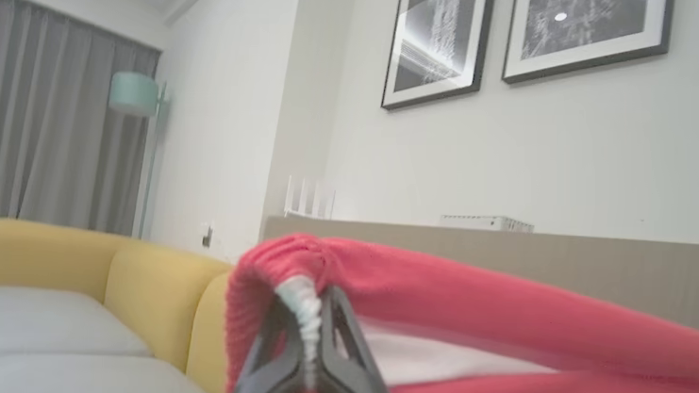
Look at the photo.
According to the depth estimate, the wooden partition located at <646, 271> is 0.8 m from the camera.
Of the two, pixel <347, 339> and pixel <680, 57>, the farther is pixel <680, 57>.
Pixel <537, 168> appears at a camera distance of 1.3 m.
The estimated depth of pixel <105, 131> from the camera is 3.3 m.
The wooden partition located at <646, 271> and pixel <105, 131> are 3.5 m apart.
